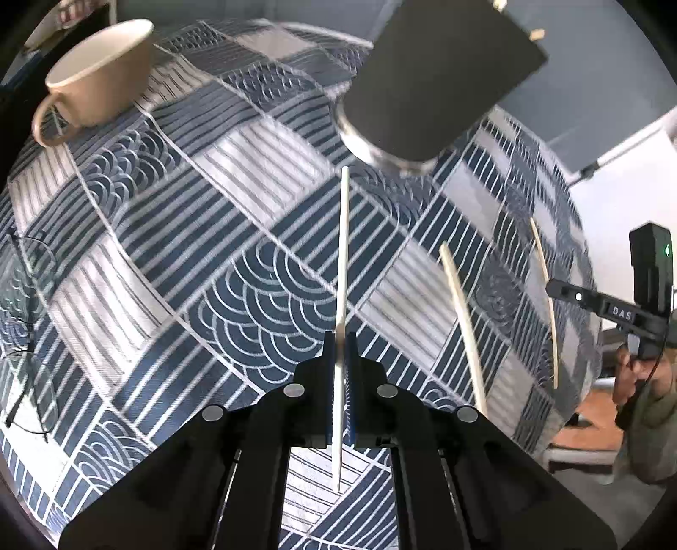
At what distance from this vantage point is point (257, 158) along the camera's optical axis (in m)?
0.170

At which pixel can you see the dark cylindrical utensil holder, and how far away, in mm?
(440,80), 123 mm

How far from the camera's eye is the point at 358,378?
9.3 centimetres

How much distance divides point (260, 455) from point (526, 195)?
1.527ft

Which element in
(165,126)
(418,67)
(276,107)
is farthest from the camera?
(276,107)

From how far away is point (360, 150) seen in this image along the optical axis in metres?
0.203

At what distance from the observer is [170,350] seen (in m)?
0.122

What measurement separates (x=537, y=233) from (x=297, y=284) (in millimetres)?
371

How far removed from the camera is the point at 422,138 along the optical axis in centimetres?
17.7

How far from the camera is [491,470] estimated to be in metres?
0.044

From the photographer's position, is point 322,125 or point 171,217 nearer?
point 171,217

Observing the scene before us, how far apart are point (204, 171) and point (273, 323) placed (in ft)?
0.373

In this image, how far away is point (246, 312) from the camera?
0.474 feet

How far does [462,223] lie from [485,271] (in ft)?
0.178

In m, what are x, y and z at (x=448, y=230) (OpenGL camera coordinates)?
(0.102, 0.043, -0.225)

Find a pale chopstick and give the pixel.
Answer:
(342, 253)

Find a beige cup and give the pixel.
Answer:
(101,76)

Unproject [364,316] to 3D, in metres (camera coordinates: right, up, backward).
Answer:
(0.017, -0.027, -0.172)

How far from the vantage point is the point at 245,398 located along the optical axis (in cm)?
13.2
